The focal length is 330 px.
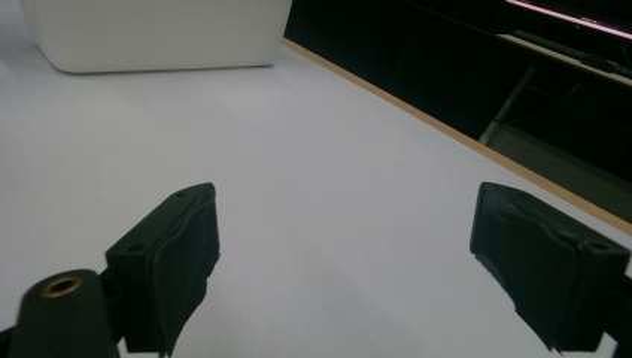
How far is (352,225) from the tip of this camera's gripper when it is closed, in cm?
13.2

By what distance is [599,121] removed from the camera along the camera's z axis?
4.848 feet

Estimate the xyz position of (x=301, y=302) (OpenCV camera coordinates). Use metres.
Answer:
(-0.007, 0.068, 0.179)

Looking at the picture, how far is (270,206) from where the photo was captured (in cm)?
23.3

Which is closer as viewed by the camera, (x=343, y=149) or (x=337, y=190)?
(x=337, y=190)

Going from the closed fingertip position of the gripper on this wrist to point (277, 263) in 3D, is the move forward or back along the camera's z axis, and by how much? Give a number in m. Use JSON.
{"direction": "forward", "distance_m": 0.083}

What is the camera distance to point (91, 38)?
0.289 metres

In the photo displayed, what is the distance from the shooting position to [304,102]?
39.6cm

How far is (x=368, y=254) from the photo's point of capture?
222 mm

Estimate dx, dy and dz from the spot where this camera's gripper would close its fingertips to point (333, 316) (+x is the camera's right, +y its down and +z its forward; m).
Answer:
(0.001, 0.069, 0.064)

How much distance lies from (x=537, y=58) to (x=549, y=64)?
3.8 centimetres

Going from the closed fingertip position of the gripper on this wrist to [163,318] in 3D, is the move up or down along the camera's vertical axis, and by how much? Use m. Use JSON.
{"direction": "down", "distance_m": 0.022}

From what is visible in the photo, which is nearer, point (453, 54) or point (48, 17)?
point (48, 17)

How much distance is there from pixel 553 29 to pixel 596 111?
444 mm

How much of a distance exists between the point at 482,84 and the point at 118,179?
1809 millimetres

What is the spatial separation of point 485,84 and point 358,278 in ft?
5.734

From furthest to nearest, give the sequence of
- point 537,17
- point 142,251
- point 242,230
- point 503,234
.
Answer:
point 537,17
point 242,230
point 503,234
point 142,251

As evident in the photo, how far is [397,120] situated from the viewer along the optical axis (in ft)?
1.416

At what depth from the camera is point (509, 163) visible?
18.33 inches

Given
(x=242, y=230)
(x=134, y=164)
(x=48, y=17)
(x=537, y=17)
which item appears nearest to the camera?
(x=242, y=230)

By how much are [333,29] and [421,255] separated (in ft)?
5.038

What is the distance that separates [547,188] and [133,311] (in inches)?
19.81

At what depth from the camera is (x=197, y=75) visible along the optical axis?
0.373 meters

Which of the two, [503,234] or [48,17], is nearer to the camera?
[503,234]

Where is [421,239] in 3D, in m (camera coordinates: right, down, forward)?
(0.081, 0.047, 0.249)

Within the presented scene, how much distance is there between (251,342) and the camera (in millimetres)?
155

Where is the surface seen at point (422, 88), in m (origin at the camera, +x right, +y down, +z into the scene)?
(0.566, -0.475, 1.705)
